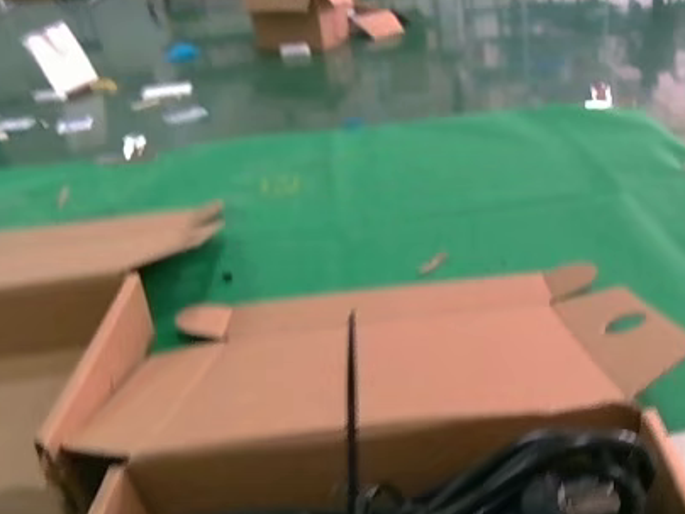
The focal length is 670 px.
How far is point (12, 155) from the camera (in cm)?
299.8
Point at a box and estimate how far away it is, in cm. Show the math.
Position in the image: (290, 11)
Edge pixels: (251, 18), (350, 10)
Apparent span = sqrt((350 - 251)**2 + (18 - 10)**2) = 99 px
True span ~ 62.2 cm
Depth = focal length * true span / apparent span = 670 * 62.2 / 99 = 420.9 cm
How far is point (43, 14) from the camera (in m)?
5.662
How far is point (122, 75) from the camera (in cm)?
399.8
